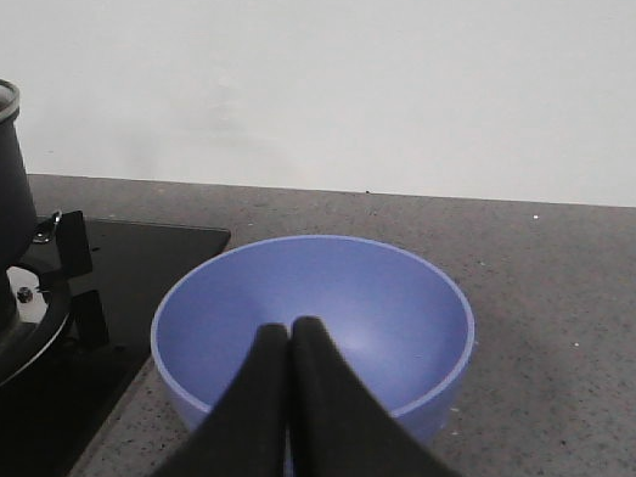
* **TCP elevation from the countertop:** 163 millimetres
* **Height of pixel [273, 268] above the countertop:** 58 millimetres
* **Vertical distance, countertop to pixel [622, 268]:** 0 millimetres
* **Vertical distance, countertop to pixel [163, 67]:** 116 millimetres
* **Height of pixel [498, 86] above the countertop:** 100 millimetres
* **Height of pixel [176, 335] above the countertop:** 59 millimetres
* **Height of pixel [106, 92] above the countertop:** 91 millimetres
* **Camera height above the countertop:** 242 millimetres
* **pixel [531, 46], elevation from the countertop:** 134 millimetres
